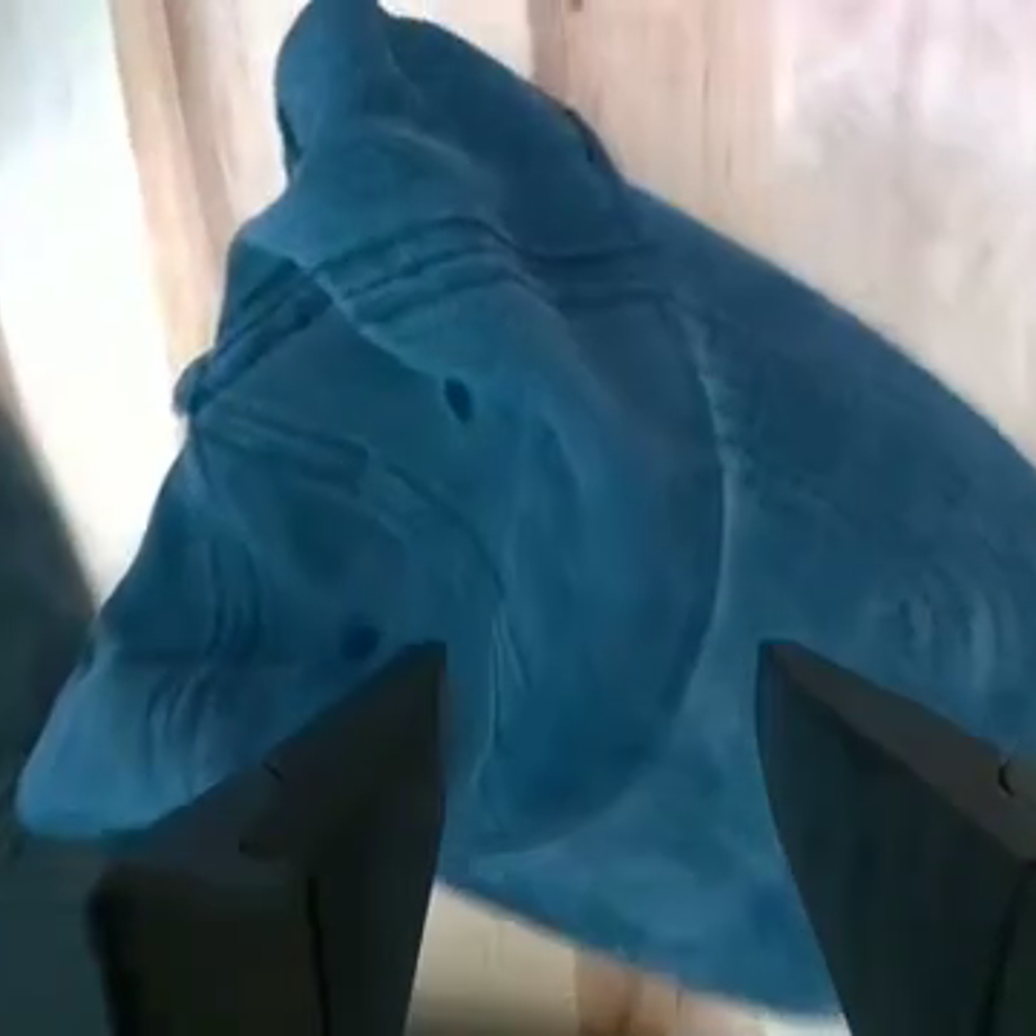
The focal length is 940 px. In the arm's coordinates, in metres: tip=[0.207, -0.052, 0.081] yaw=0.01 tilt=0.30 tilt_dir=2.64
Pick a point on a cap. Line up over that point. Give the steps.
Cap: pixel (602, 490)
Spot straight below the gripper: (663, 580)
Gap right in the image ≈ -0.010 m
Gap up in the image ≈ 0.015 m
Image right, in the arm's axes = (cos(yaw), sin(yaw)) = (cos(0.01), sin(0.01)) = (1.000, 0.010)
Image up, in the arm's axes = (-sin(yaw), cos(yaw)) = (-0.010, 1.000)
Move = gap right * image right + gap up * image up = -0.010 * (1.000, 0.010) + 0.015 * (-0.010, 1.000) = (-0.010, 0.015) m
Target = tip + move = (0.207, -0.052) + (-0.010, 0.015) = (0.197, -0.037) m
Length of the move = sqrt((-0.010)^2 + 0.015^2) = 0.018 m
Lined up before the move (within 0.02 m)? 0.018 < 0.02, so yes
